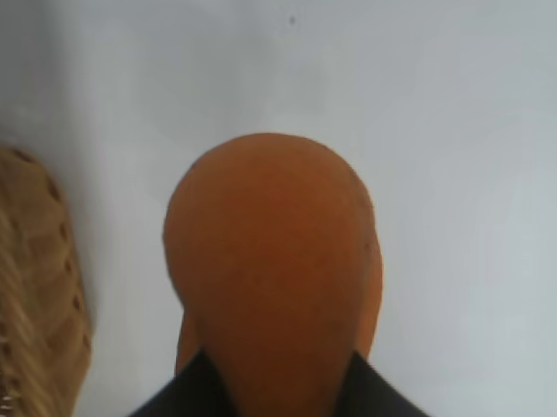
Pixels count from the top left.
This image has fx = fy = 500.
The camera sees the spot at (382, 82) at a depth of 25 cm.
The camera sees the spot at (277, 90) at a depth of 25 cm.
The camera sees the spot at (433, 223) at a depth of 27 cm.
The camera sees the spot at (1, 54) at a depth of 26 cm.
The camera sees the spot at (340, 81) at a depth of 25 cm.
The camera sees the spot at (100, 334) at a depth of 30 cm.
